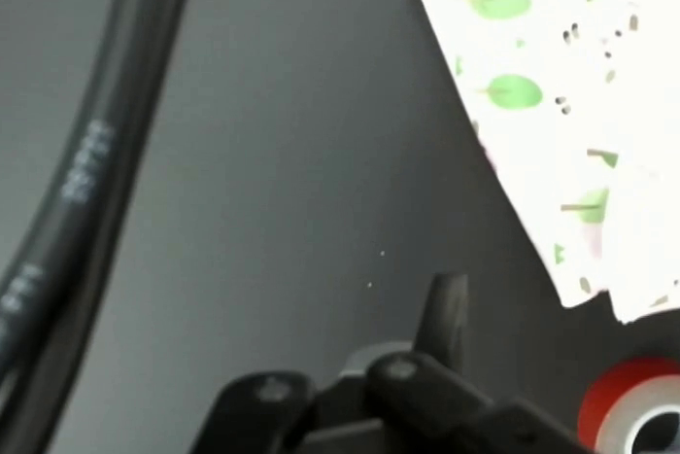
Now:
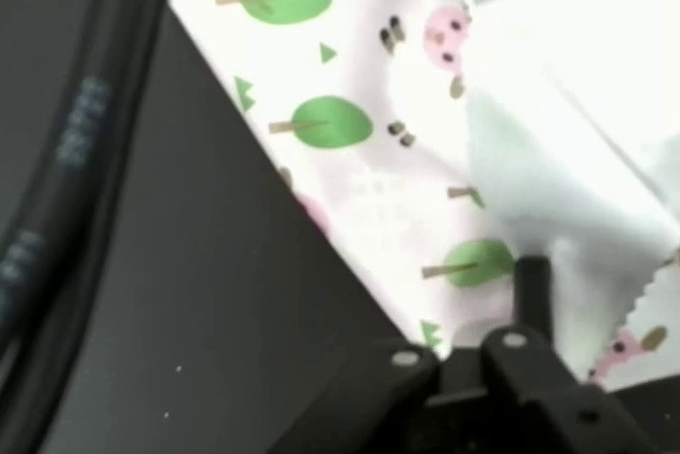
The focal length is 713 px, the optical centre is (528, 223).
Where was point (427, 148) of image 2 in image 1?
[578, 117]
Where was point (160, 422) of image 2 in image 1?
[364, 290]
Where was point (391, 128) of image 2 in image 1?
[557, 100]
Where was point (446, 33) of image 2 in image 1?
[610, 38]
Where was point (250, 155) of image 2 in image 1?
[454, 108]
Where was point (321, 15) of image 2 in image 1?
[520, 15]
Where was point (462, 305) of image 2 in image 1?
[585, 235]
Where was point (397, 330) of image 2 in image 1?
[534, 248]
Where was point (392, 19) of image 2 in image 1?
[573, 25]
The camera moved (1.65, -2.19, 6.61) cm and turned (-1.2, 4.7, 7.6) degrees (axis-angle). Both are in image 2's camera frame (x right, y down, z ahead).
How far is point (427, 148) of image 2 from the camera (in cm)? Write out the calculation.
Match in image 1: (578, 117)
Lens distortion: small
Without the rotation = (578, 117) rotated by (1.2, -4.7, -7.6) degrees = (504, 100)
Disparity in x = 504 - 427 = 77 px
Pixels from centre = 504 - 528 = -24 px
Depth = (focal length × move right - pixels from centre × move ahead) / disparity = (713 × 1.65 - (-24) × 6.61) / 77 = (1176.45 - (-158.64)) / 77 = 1335.09 / 77 = 17.3 cm
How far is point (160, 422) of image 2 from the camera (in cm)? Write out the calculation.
Match in image 1: (364, 290)
Lens distortion: small
Without the rotation = (364, 290) rotated by (1.2, -4.7, -7.6) degrees = (311, 302)
Disparity in x = 311 - 160 = 151 px
Pixels from centre = 311 - 528 = -217 px
Depth = (focal length × move right - pixels from centre × move ahead) / disparity = (713 × 1.65 - (-217) × 6.61) / 151 = (1176.45 - (-1434.37)) / 151 = 2610.82 / 151 = 17.3 cm
